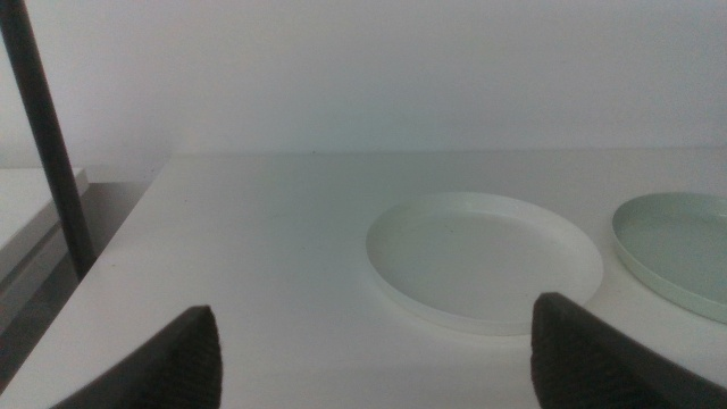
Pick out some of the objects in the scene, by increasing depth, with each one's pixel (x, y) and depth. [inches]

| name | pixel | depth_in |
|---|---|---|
| black pole | [21, 46] | 14.1 |
| white round plate | [471, 263] | 16.4 |
| light green round plate | [675, 243] | 17.6 |

